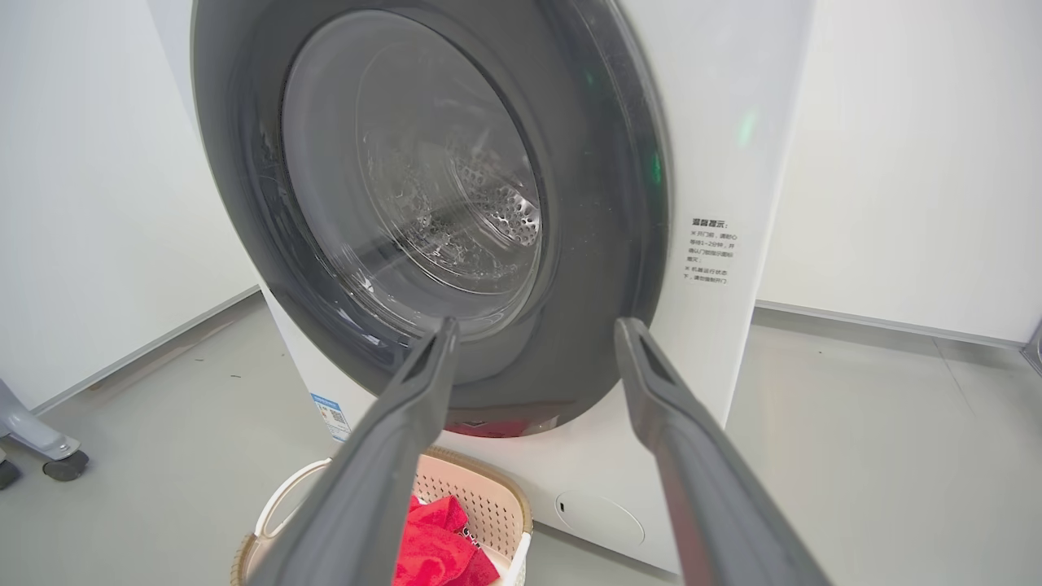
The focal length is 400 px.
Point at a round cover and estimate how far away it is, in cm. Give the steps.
Location: (598, 519)
Endpoints: (555, 498), (642, 542)
Apparent size = sqrt((642 - 555)**2 + (542 - 498)**2) = 97 px
Physical size ~ 10.8 cm
Distance = focal length * physical size / apparent size = 400 * 10.8 / 97 = 44.5 cm
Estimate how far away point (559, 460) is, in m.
0.432
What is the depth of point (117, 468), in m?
0.710
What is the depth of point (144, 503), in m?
0.639
